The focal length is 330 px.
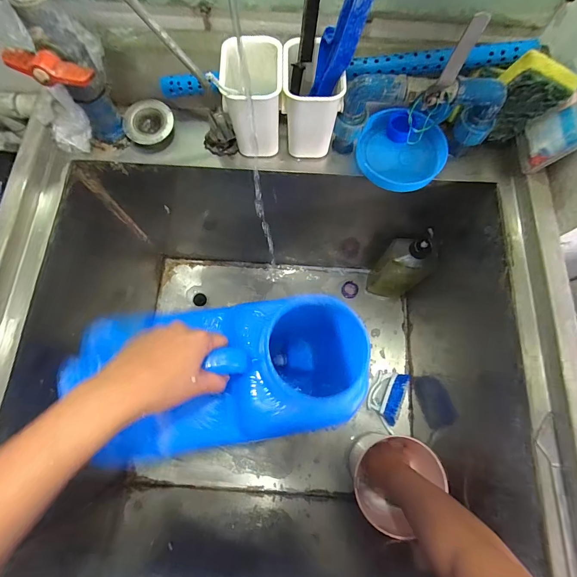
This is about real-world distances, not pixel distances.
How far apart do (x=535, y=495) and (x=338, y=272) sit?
0.572 m

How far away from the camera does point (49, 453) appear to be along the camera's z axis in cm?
22.1

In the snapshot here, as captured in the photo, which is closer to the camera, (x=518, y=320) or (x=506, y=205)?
(x=518, y=320)

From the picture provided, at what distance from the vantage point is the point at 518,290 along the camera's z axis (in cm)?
42.2

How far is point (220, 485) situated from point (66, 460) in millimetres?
582

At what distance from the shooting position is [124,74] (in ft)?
1.542

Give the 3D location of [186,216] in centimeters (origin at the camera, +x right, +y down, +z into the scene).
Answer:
(-27.2, -19.2, 87.7)

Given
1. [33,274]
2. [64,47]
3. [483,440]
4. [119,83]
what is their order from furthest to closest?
[483,440] → [119,83] → [33,274] → [64,47]

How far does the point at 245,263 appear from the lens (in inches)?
33.81

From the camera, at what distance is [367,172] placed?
470mm

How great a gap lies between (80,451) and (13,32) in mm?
467

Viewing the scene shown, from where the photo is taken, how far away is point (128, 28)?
45.7cm

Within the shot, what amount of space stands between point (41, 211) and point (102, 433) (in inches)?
14.65

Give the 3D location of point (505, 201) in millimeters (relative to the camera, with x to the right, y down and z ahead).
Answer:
(304, -121, 460)

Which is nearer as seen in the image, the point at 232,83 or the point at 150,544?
the point at 232,83

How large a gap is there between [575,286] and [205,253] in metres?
0.794

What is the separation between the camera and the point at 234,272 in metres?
0.850

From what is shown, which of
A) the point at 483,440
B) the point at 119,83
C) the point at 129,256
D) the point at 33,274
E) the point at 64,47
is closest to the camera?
the point at 64,47

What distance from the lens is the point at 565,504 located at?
0.349m

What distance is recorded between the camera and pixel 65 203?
46.5 centimetres

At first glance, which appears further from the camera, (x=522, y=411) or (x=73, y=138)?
(x=73, y=138)

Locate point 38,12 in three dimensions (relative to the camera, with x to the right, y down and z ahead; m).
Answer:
(-0.259, -0.286, 0.341)
